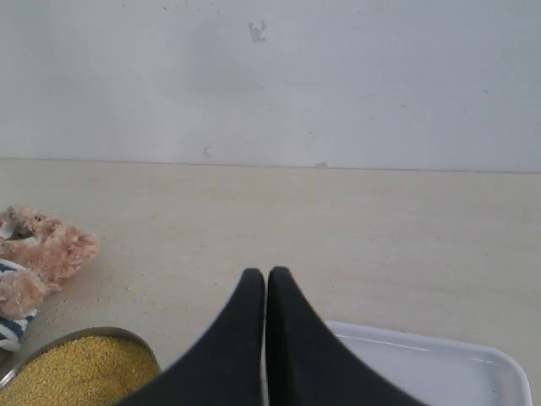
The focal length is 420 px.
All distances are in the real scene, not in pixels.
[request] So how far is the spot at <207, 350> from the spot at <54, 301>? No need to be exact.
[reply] I'd say 22 inches.
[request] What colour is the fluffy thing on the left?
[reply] The fluffy thing is a peachy pink.
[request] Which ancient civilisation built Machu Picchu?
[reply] Machu Picchu was built by the Inca civilisation.
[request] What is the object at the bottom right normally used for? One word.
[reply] Carrying
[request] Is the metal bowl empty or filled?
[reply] The metal bowl is filled with small grains.
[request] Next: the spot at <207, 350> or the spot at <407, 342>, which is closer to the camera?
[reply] Should be the spot at <207, 350>.
